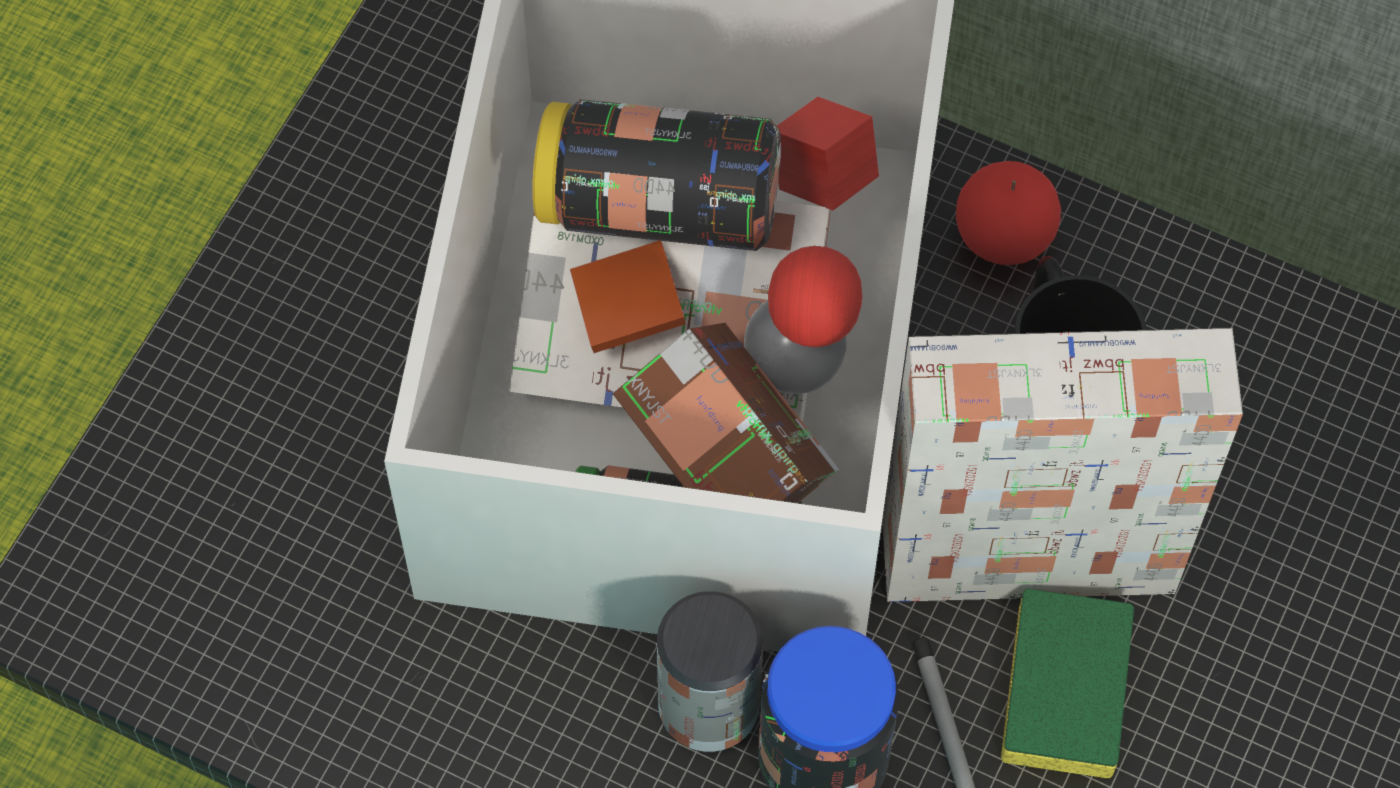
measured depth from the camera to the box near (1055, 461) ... 1.8 metres
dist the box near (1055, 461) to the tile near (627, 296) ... 0.3 metres
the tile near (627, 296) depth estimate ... 2.0 metres
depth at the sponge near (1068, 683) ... 2.0 metres
